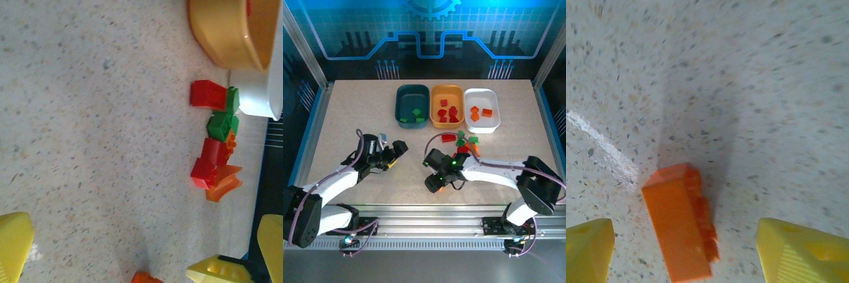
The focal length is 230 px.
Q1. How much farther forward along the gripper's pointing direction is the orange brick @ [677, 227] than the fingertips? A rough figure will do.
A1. 6 millimeters

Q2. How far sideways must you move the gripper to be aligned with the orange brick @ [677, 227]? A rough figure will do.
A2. Left 3 millimeters

